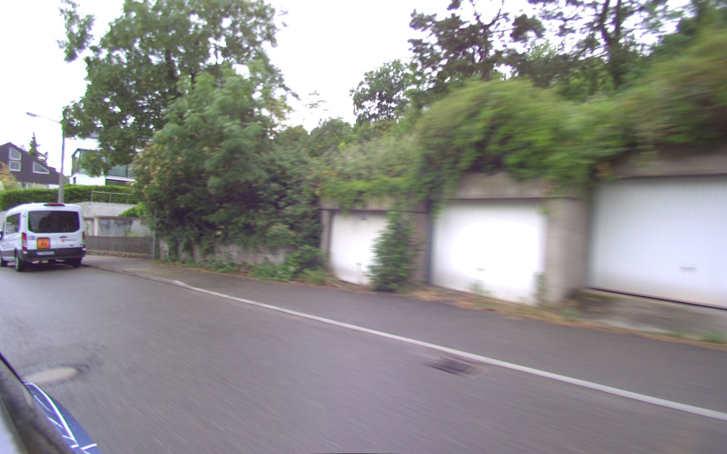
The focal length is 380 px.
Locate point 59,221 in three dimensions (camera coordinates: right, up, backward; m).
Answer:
(-11.45, 0.17, -14.50)

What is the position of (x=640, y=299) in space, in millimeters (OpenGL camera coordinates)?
(5019, -1263, -6699)

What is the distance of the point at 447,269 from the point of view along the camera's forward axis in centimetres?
900

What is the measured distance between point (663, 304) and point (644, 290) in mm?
480

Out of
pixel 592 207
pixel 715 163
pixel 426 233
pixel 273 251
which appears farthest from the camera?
pixel 273 251

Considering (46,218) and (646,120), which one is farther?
(46,218)

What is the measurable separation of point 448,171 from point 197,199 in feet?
29.9

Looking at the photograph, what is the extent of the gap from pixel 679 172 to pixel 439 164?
439 cm

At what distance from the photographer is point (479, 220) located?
331 inches

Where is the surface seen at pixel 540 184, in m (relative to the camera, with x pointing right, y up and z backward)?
(3.43, 0.75, -7.10)

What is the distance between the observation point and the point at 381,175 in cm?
1058

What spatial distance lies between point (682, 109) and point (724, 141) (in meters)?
0.89

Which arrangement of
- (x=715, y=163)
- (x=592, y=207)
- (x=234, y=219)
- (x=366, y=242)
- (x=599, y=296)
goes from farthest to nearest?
(x=234, y=219) → (x=366, y=242) → (x=592, y=207) → (x=599, y=296) → (x=715, y=163)

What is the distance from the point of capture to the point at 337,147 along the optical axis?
549 inches

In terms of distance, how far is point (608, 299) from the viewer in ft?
22.9

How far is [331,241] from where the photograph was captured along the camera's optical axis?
11740 millimetres

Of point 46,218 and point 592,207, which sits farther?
point 46,218

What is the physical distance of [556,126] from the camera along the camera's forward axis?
7.03 metres

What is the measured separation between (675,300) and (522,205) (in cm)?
292

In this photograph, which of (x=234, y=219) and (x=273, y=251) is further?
(x=234, y=219)

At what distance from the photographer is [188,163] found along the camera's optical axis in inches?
469

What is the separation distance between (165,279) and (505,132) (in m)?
9.42

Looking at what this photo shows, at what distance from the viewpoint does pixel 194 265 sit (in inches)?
558
